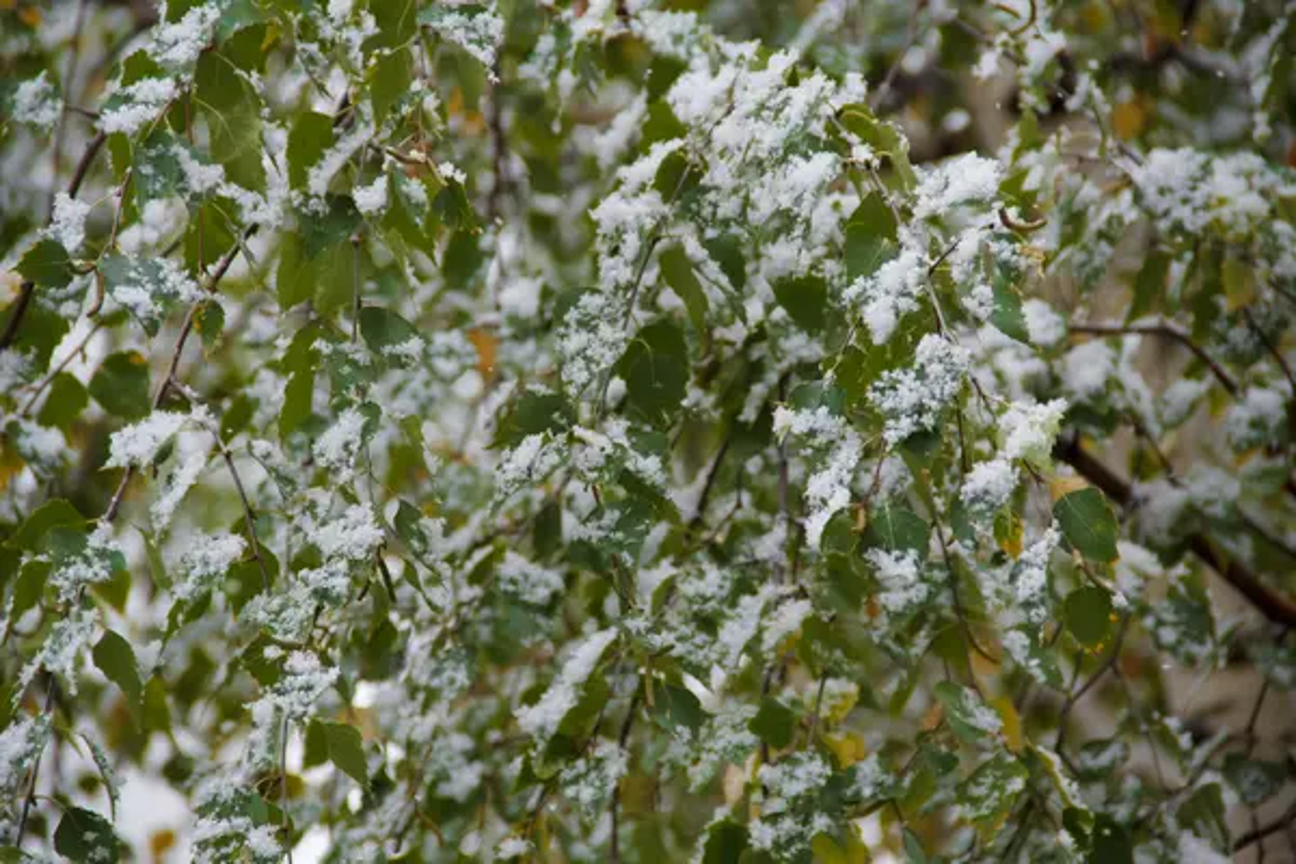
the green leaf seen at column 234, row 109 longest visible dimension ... 6.0 cm
